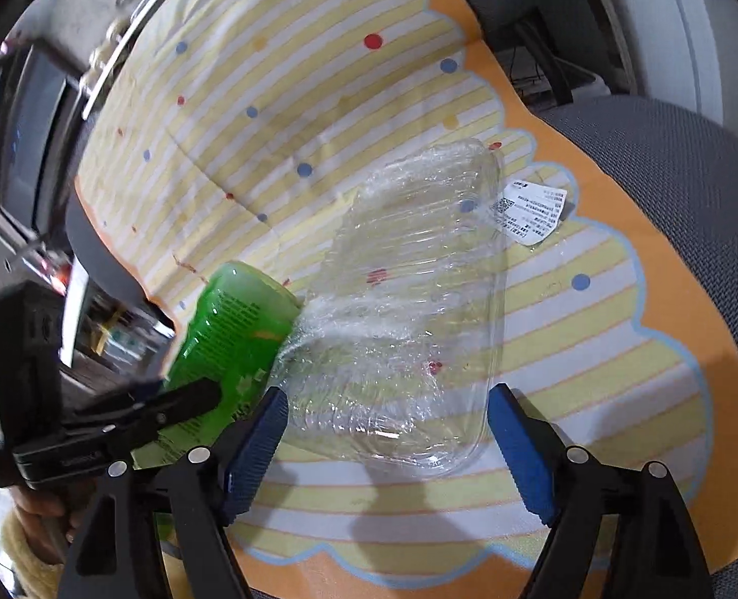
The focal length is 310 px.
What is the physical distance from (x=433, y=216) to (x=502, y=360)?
118 mm

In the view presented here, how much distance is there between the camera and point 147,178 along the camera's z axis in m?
0.297

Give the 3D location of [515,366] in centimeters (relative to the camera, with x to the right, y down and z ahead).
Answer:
(5.9, 2.7, 11.4)

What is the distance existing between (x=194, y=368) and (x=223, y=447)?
0.101 metres

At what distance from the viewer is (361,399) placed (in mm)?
150

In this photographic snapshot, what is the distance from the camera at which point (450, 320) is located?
0.487 ft

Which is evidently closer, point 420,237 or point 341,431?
point 341,431

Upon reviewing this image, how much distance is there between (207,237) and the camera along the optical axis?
353mm

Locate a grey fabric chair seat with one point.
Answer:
(686, 168)

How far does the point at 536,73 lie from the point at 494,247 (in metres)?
0.446

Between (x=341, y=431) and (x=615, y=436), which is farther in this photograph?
(x=341, y=431)

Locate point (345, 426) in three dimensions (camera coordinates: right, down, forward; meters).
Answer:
(-0.012, 0.062, 0.145)

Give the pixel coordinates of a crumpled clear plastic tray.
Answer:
(412, 290)

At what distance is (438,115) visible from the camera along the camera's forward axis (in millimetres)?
248

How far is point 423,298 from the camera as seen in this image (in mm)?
168

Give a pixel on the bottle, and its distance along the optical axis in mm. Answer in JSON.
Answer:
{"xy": [234, 320], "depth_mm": 173}

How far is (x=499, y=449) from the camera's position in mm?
99

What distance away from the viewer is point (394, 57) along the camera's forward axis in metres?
0.206

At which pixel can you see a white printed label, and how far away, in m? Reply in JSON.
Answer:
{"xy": [534, 211], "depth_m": 0.153}

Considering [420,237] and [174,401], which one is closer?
[174,401]

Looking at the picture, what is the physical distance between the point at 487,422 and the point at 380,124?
0.261m
